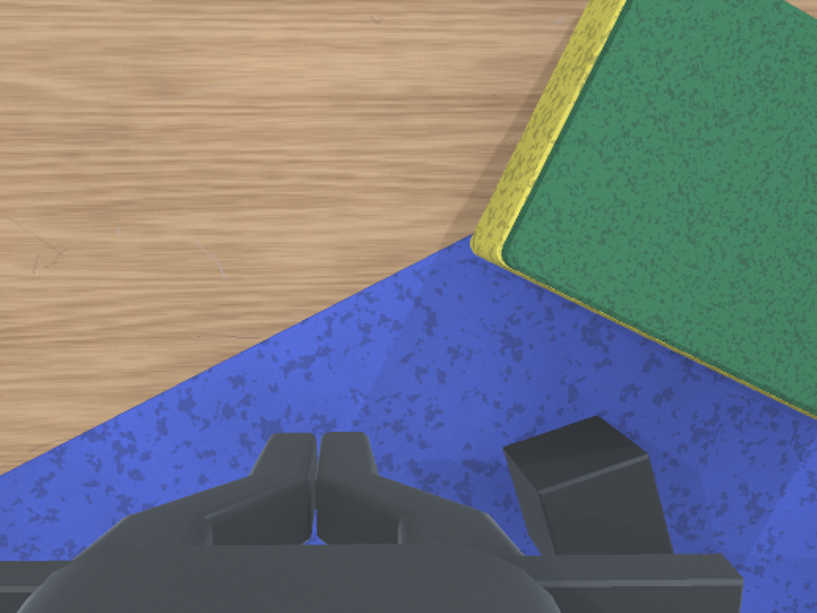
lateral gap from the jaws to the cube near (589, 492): 6.0 cm right
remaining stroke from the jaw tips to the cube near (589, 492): 1.3 cm
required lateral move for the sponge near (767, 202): right
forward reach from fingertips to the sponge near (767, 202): 1.4 cm
